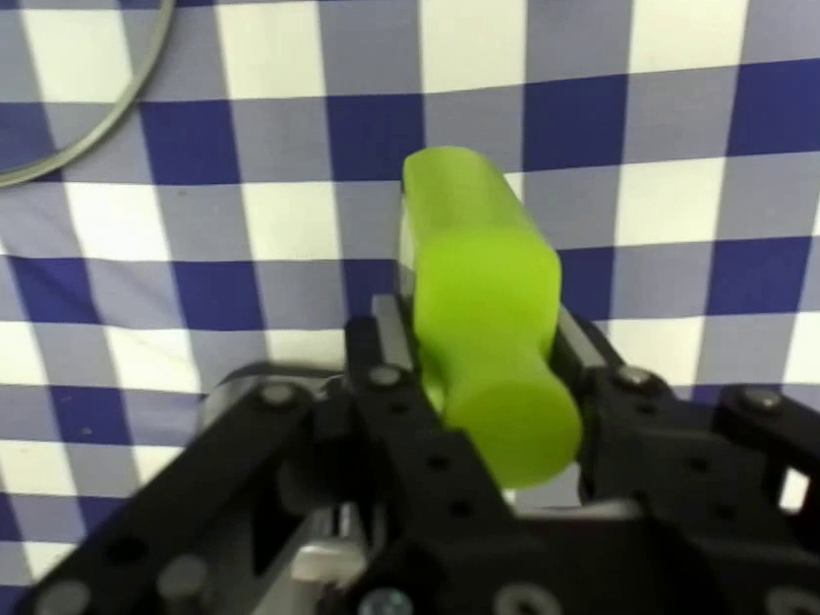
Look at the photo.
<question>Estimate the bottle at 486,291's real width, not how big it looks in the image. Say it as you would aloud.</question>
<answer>three centimetres</answer>
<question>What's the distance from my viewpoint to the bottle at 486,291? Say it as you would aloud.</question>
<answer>fifteen centimetres</answer>
